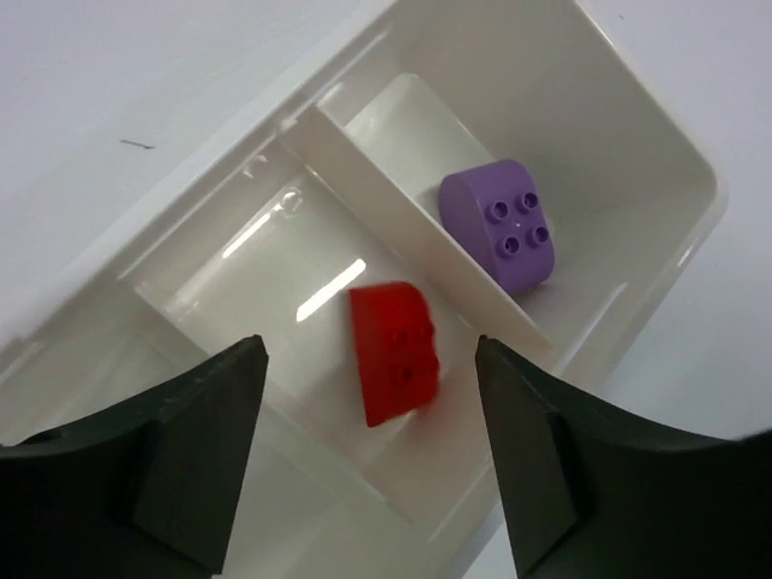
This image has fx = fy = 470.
Point to a purple brick.
=> column 513, row 226
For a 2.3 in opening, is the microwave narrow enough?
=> I can't spot any microwave.
Can you tell how far the red brick is from the camera, in inches? Round it. Tell me briefly.
=> 8 in.
